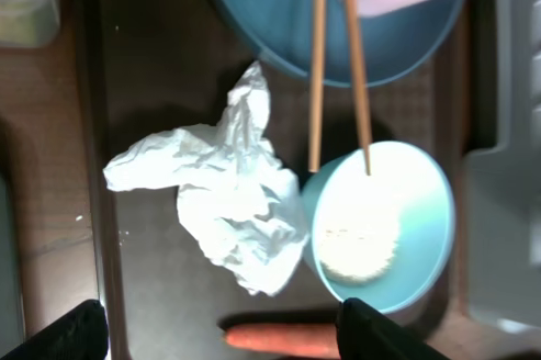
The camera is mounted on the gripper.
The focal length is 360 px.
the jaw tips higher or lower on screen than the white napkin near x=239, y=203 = lower
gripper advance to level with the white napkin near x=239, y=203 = 12.9 cm
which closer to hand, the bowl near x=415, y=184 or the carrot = the carrot
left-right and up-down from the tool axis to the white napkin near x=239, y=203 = right: 1.4 cm, then down: 3.4 cm
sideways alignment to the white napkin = right: 1.4 cm
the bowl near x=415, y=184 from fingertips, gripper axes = right: 14.9 cm, then down: 4.1 cm, then forward: 17.2 cm
